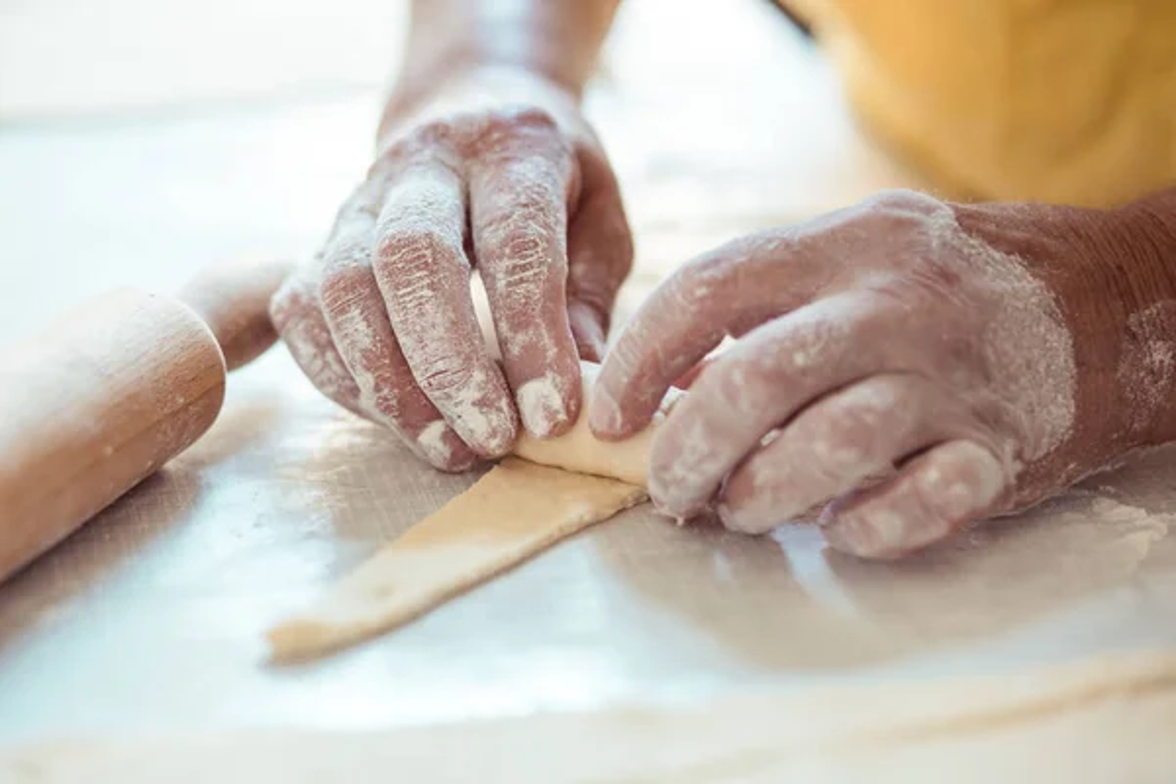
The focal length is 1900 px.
The rolled dough located at (481, 532) sits 19.0 inches from the camera.
The point at (1149, 83) sits 24.2 inches from the camera.
The rolling pin handle sits 22.5 inches from the camera.
The point at (314, 649) sits 17.6 inches from the camera.
The point at (296, 445) sits 21.7 inches from the camera.
The point at (551, 543) sits 19.1 inches from the camera.
distance from the rolling pin handle located at (238, 306) to the rolled dough located at (481, 532) is roughly 5.2 inches
A string stretched from the point at (551, 543) to the point at (314, 649) would measure 2.8 inches.
